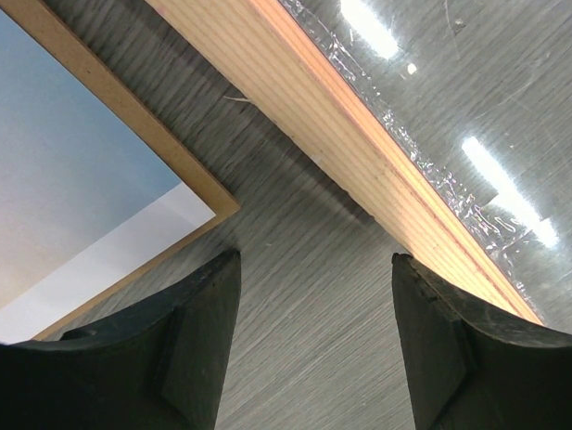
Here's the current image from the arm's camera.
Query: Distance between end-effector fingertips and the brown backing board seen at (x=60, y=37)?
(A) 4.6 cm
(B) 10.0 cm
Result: (B)
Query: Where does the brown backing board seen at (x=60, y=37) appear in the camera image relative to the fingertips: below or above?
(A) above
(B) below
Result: (A)
